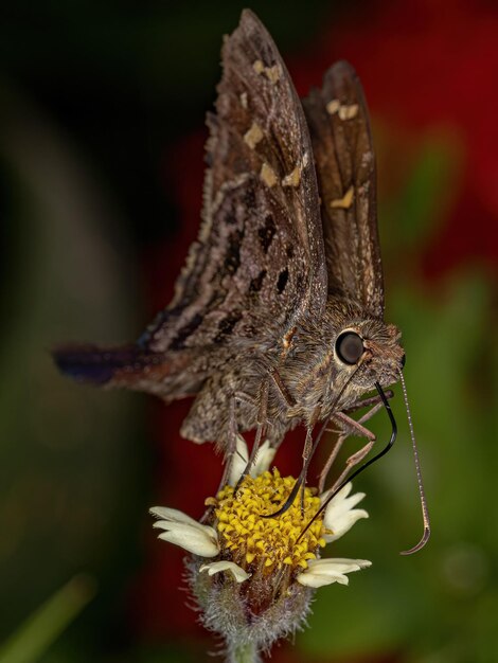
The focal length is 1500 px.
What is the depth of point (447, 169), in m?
0.114
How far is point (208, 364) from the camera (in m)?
0.087
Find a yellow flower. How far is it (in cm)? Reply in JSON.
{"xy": [265, 535], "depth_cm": 8.2}
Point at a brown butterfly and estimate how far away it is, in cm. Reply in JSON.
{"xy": [271, 265], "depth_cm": 8.6}
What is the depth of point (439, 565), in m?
0.105
